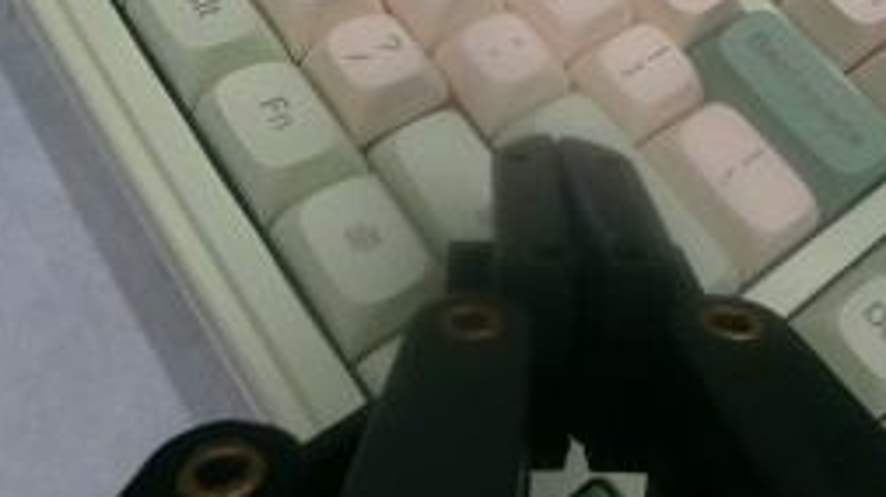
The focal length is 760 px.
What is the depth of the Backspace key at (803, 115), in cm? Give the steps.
Physical span ≈ 3.6 cm
Endpoints: (726, 29), (870, 191)
Span in pixels = √((870 - 726)² + (191 - 29)²) = 217 px
Distance = focal length × physical span / span in pixels = 760 × 3.6 / 217 = 12.6 cm
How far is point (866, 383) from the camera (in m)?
0.110
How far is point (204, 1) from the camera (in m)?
0.118
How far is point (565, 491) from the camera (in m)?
0.083
